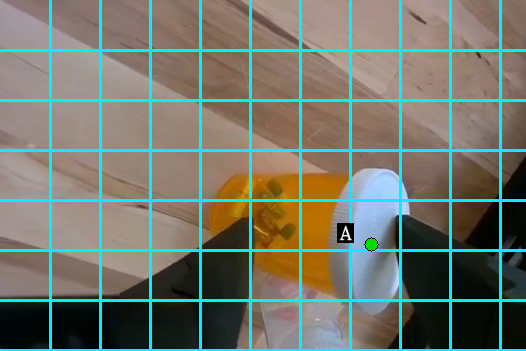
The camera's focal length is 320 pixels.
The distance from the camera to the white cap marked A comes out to 96 millimeters.
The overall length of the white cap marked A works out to 43 millimeters.
